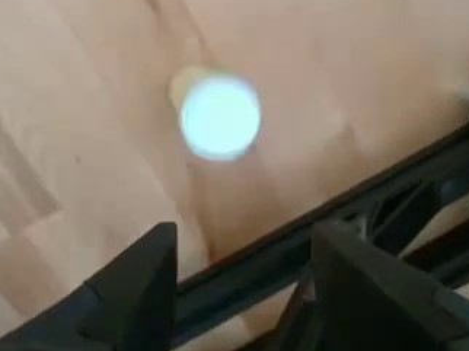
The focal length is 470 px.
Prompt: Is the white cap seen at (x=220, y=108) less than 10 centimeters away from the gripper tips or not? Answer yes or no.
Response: yes

